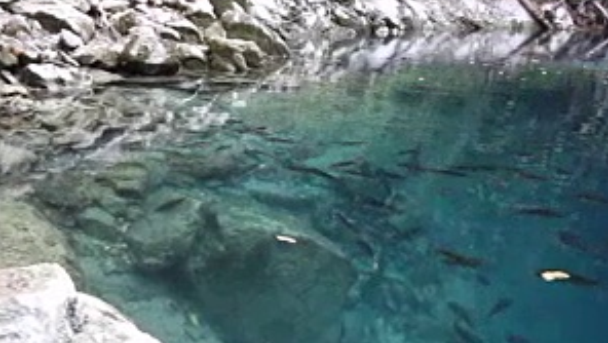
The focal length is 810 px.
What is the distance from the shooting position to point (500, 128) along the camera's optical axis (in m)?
8.34

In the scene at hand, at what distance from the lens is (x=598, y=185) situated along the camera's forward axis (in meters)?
6.36

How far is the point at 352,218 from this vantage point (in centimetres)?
506

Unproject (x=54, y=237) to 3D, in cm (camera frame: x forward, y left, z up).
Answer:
(391, 124, -33)

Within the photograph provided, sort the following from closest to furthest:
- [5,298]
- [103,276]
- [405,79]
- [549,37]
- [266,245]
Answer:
1. [5,298]
2. [103,276]
3. [266,245]
4. [405,79]
5. [549,37]

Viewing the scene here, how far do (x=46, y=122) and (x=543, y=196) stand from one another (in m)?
3.72

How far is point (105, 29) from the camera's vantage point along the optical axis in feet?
27.8

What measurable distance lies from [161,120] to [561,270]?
11.7 feet

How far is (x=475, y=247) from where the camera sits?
476cm

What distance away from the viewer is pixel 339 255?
4.47 meters

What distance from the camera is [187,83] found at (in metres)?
8.23

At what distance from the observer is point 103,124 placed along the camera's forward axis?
6.31m

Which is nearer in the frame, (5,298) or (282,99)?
(5,298)

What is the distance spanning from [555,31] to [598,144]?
1171 cm

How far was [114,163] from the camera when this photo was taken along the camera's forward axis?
17.8 feet

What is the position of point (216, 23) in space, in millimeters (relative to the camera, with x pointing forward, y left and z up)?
(10057, 1095, 1830)

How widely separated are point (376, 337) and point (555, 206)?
2.50m

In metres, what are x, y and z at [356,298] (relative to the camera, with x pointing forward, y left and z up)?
(4.02, -0.26, -0.63)

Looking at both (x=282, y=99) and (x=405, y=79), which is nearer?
(x=282, y=99)

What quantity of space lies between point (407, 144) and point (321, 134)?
0.76 metres

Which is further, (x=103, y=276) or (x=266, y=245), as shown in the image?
(x=266, y=245)

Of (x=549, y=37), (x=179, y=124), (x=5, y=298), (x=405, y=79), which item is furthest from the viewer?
(x=549, y=37)

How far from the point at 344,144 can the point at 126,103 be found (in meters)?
1.94
